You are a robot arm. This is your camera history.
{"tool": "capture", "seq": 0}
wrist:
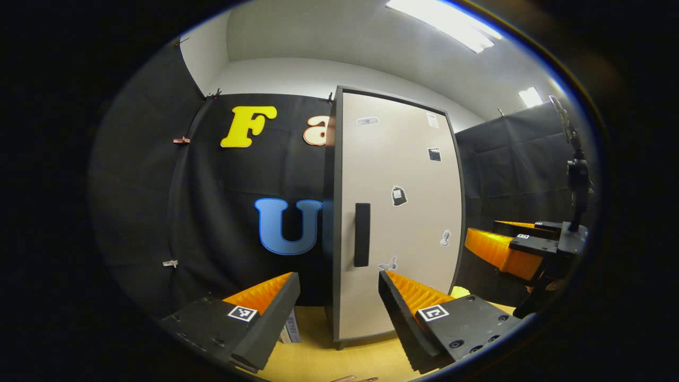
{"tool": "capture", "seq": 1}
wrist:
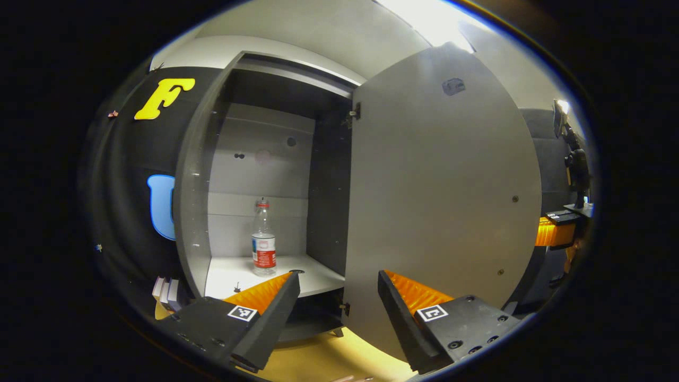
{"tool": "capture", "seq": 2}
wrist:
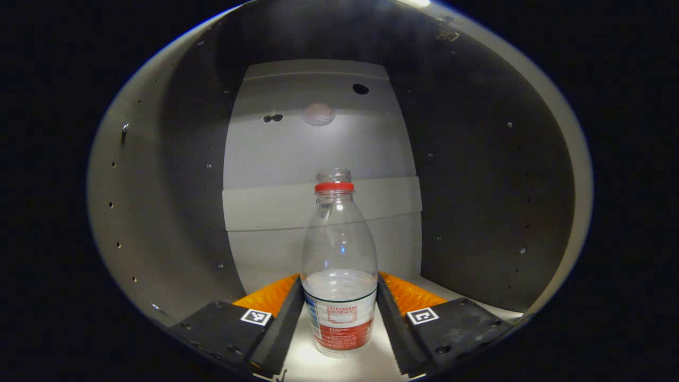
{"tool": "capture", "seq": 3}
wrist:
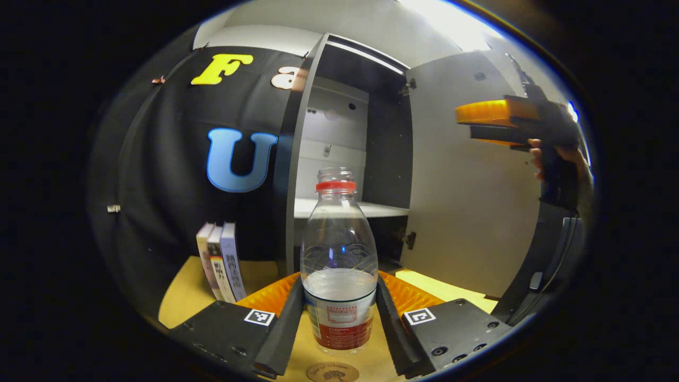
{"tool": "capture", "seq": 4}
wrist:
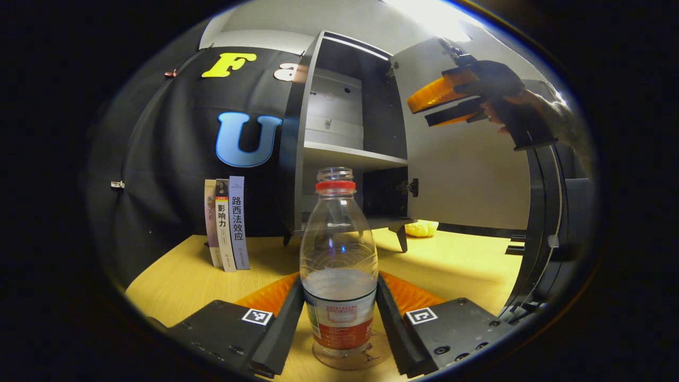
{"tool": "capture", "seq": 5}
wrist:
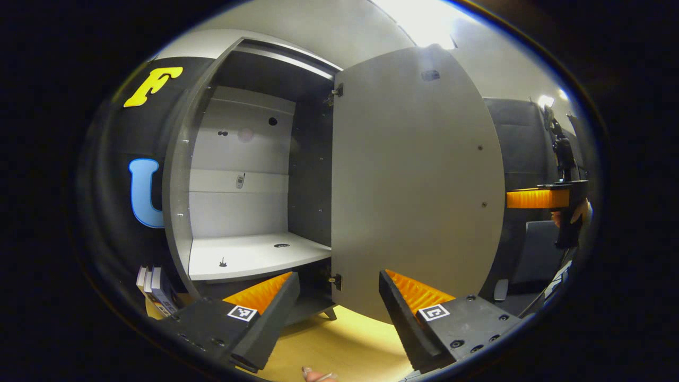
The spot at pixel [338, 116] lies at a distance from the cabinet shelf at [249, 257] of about four hundred forty-five millimetres.
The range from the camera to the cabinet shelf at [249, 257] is three hundred twenty-three millimetres.
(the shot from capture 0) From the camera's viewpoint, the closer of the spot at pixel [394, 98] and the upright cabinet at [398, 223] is the upright cabinet at [398, 223].
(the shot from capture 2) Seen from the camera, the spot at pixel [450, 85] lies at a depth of one hundred fifty-eight millimetres.
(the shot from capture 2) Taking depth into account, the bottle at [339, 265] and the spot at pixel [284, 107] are three hundred four millimetres apart.
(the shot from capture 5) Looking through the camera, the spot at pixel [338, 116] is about three hundred ninety-six millimetres away.
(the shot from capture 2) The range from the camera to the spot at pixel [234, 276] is two hundred sixteen millimetres.
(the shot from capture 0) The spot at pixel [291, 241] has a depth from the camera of seven hundred thirty-nine millimetres.
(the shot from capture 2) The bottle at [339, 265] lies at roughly ninety-five millimetres from the camera.
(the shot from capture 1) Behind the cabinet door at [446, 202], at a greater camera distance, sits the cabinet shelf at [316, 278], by one hundred eighty-eight millimetres.
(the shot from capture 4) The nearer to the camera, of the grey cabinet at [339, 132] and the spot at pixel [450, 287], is the spot at pixel [450, 287].
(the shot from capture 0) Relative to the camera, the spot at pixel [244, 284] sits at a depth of six hundred forty-seven millimetres.
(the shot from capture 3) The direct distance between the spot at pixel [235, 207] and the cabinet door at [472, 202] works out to eight hundred seven millimetres.
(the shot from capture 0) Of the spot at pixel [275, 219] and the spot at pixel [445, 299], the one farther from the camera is the spot at pixel [275, 219].
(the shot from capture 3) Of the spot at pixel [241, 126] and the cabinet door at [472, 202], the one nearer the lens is the cabinet door at [472, 202].
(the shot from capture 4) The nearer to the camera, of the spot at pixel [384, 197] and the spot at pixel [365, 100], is the spot at pixel [384, 197].
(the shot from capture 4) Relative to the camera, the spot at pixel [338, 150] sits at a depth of three hundred seventy-eight millimetres.
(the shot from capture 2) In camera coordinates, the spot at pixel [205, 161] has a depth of one hundred eighty-four millimetres.
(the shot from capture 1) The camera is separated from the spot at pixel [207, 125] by two hundred forty-eight millimetres.
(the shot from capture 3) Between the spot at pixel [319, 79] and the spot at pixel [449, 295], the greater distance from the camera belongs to the spot at pixel [319, 79].
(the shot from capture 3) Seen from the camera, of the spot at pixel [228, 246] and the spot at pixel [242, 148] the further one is the spot at pixel [242, 148].
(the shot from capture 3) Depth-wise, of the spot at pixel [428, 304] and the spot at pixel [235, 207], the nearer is the spot at pixel [428, 304].
